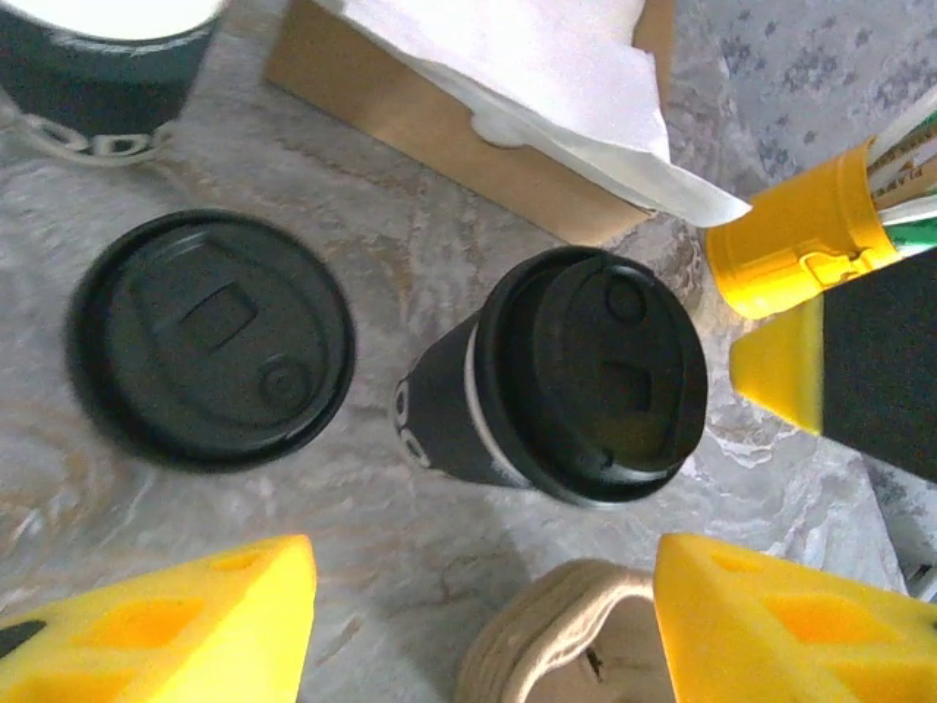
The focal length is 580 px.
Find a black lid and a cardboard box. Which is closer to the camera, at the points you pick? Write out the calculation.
Black lid: at (210, 333), depth ≈ 17.7 cm
Cardboard box: at (324, 62), depth ≈ 25.7 cm
Depths: 17.7 < 25.7
Closer: black lid
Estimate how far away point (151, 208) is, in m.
0.238
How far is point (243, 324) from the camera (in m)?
0.183
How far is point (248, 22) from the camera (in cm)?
27.9
